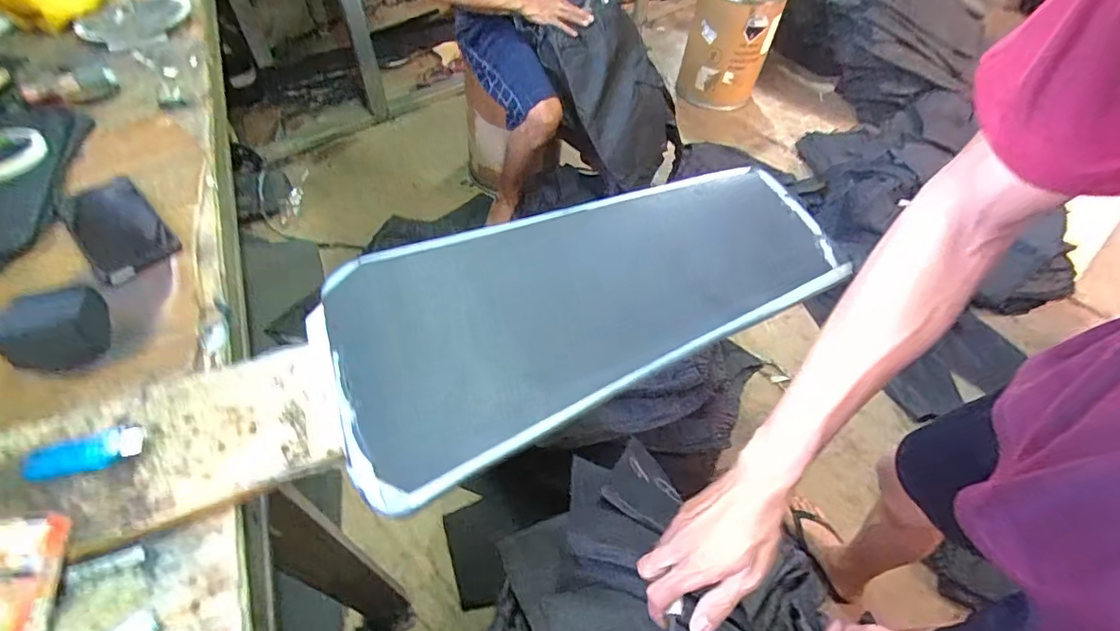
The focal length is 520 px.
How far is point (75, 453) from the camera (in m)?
0.394
